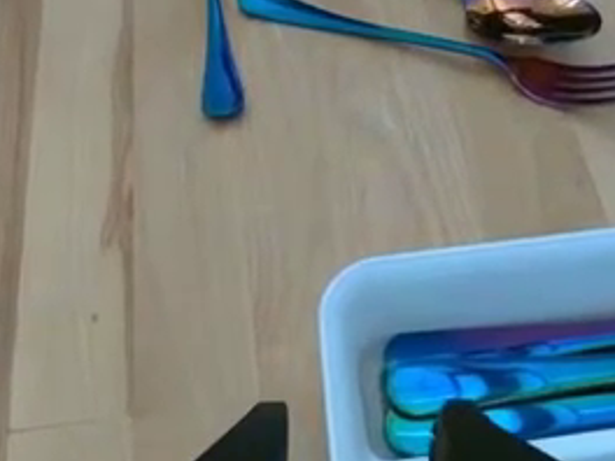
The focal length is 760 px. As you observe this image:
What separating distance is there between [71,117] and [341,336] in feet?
0.61

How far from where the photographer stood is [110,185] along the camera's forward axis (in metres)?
0.33

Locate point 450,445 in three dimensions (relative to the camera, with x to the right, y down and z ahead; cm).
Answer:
(1.7, 2.6, 9.1)

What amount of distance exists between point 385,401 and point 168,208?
0.13m

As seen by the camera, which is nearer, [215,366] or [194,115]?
[215,366]

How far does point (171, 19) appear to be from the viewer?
1.243 feet

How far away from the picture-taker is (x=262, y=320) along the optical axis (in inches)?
11.30

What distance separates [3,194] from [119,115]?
6.3cm

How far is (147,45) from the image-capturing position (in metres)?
0.37

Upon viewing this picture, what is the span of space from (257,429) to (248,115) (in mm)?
263

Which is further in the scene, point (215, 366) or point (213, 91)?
point (213, 91)

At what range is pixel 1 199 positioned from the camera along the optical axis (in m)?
0.33

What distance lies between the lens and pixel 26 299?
0.984ft

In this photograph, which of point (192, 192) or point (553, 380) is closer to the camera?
point (553, 380)

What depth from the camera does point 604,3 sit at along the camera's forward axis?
0.36m

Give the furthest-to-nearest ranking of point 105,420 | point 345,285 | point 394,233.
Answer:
point 394,233, point 105,420, point 345,285

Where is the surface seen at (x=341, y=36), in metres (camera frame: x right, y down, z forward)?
(0.015, -0.090, 0.363)

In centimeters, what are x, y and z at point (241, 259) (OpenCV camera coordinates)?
(-2.7, 1.2, 30.2)

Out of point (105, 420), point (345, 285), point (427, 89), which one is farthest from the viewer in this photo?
point (427, 89)

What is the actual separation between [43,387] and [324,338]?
0.12 metres

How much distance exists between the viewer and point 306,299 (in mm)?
290

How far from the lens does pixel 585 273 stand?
0.24 meters

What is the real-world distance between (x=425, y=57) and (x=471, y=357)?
15.4 cm
